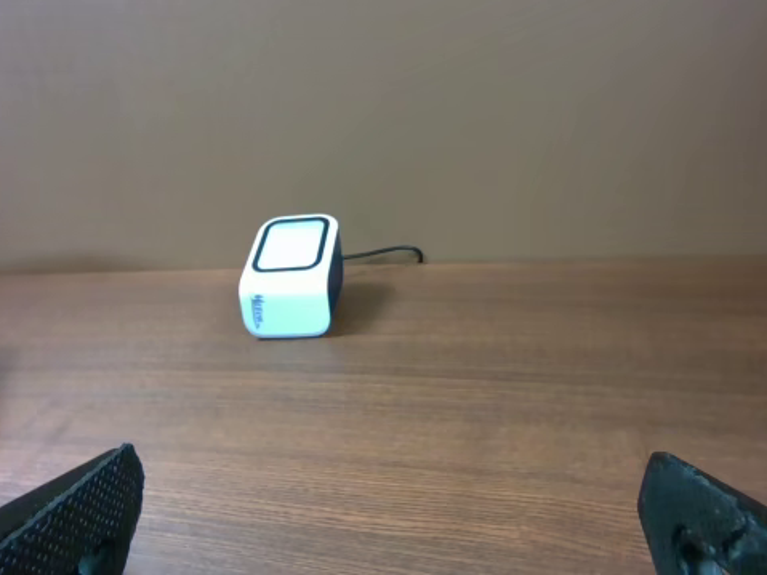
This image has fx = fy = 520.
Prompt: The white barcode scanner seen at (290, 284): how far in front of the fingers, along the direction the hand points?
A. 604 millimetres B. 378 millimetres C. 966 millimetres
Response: B

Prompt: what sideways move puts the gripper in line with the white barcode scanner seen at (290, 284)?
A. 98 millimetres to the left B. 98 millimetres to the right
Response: A

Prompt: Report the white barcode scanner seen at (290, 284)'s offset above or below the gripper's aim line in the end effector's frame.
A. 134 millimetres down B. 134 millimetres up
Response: A

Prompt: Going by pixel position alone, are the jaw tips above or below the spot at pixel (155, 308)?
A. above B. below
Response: B

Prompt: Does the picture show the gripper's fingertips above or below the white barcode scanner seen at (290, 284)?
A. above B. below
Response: B

